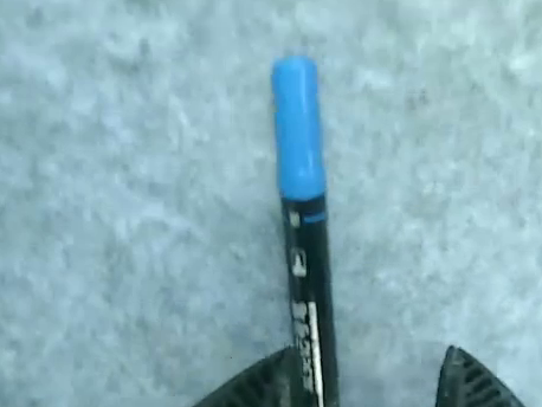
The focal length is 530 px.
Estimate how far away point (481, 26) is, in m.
0.106
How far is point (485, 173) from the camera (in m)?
0.118
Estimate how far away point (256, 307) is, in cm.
13.3
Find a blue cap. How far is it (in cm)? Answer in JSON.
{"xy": [294, 73], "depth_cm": 10.6}
